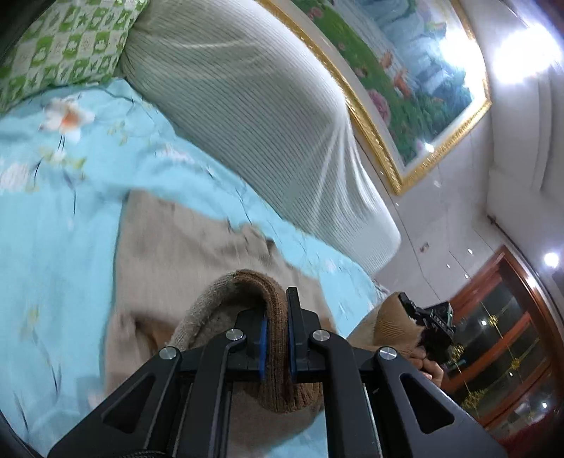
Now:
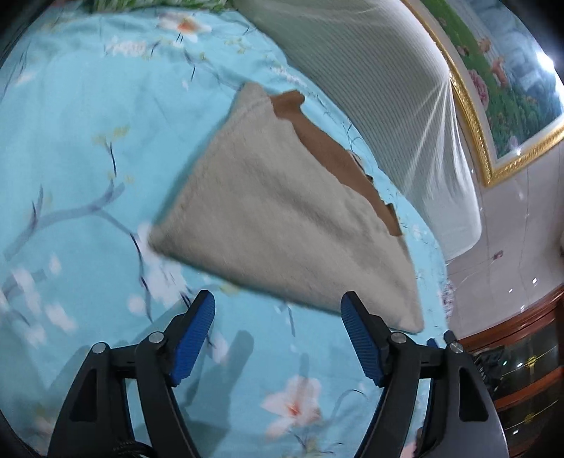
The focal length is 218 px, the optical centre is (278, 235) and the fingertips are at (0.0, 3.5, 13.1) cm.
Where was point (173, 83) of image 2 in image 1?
[59, 225]
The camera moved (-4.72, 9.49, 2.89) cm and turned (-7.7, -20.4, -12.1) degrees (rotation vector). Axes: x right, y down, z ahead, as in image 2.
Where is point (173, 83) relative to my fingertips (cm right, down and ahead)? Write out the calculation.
Same point in image 1: (59, 225)
Lens distortion: too large to triangulate
Estimated depth ≈ 18.3 cm
Right of the camera ≈ -12.0 cm
Down from the camera ≈ -17.5 cm
From the fingertips = (right, down, depth) - fingertips = (-12.0, -17.5, 18.3) - (0.0, 3.5, 13.1) = (-12.0, -21.0, 5.2) cm
Between the fingers? no
